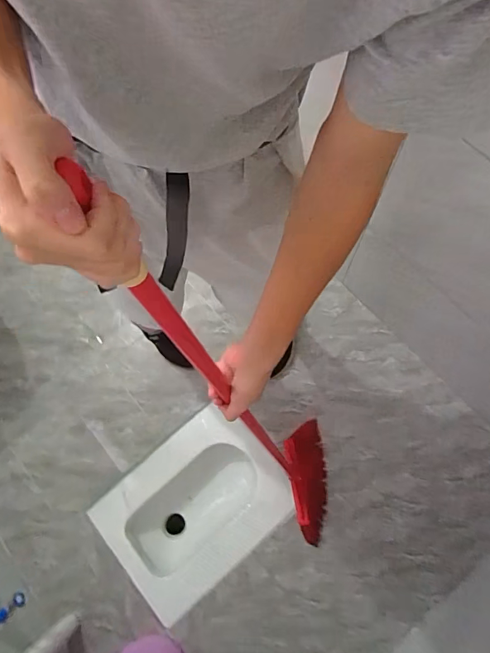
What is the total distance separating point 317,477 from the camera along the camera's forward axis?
131.1cm

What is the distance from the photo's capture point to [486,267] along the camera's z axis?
3.192 feet

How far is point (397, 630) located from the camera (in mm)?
1148

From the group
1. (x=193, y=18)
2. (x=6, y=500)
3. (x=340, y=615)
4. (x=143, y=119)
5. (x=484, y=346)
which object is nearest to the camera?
(x=193, y=18)

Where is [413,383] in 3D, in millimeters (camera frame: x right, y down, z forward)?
(551, 185, 1392)

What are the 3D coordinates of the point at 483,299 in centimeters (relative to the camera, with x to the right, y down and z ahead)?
(55.9, -6.4, 100.1)

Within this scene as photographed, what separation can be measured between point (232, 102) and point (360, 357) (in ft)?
3.858

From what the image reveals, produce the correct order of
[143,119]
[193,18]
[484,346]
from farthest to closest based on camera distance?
1. [484,346]
2. [143,119]
3. [193,18]

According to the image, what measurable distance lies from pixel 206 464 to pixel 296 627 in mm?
531

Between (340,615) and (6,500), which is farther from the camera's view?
(6,500)

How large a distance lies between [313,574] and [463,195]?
1.100m

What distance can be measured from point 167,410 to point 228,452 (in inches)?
9.71

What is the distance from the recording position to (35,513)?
1309 mm

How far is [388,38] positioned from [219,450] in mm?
1320

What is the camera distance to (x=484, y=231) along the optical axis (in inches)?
37.78

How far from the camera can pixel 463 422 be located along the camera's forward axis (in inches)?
52.06

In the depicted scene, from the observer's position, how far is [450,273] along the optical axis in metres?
1.049

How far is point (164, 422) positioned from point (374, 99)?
1255 mm

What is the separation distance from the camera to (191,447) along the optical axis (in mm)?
1403

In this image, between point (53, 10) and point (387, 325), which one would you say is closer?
point (53, 10)

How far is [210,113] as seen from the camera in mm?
377

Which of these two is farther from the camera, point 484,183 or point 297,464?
point 297,464

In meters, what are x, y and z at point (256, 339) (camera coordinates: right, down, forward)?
(0.015, 0.016, 0.522)
